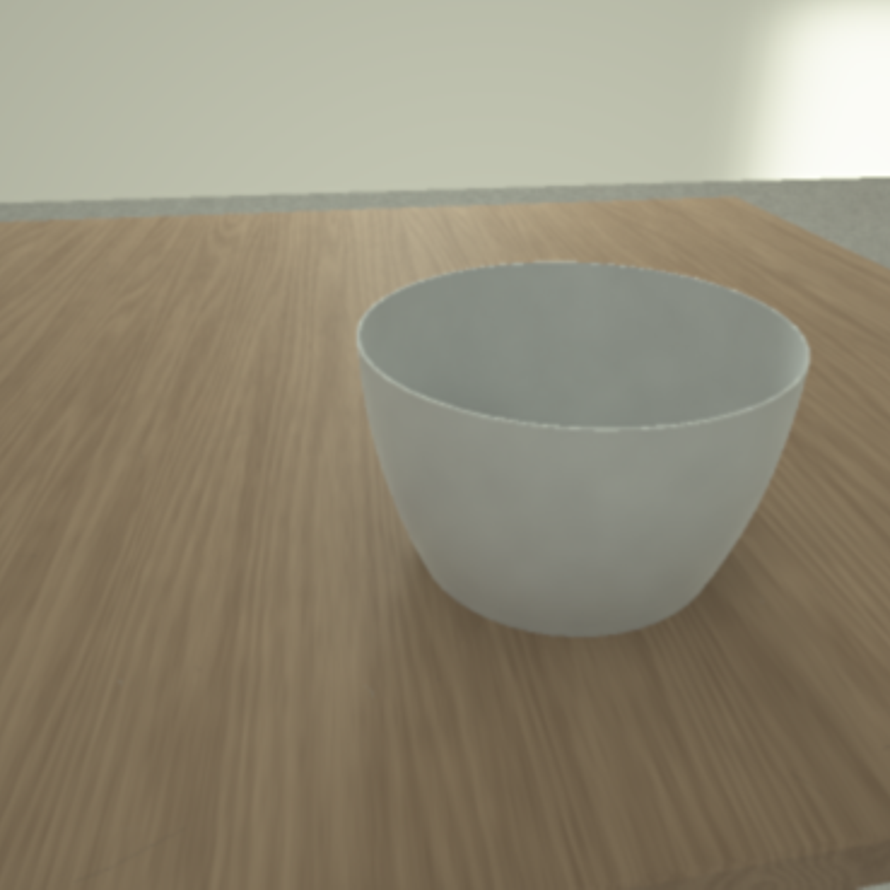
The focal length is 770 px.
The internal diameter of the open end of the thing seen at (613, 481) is 194 mm.
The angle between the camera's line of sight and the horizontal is 30 degrees.
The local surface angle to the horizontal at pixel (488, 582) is 73 degrees.
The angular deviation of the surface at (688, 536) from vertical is 11 degrees.
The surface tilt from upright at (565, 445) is 1 degree.
